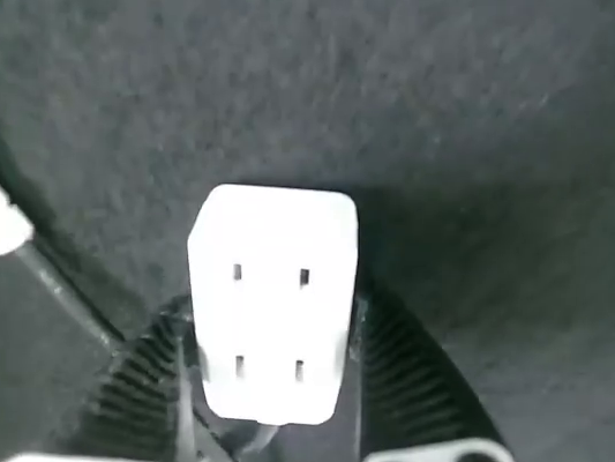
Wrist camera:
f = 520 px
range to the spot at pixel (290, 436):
6.0 inches
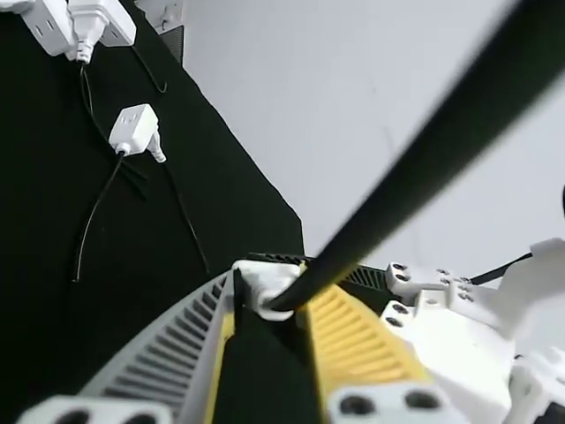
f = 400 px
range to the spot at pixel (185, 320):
3.9 inches
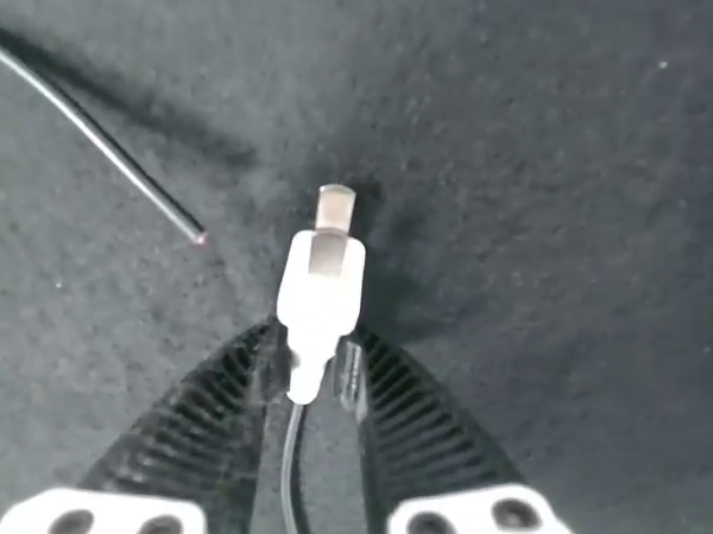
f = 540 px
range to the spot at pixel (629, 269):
4.5 inches
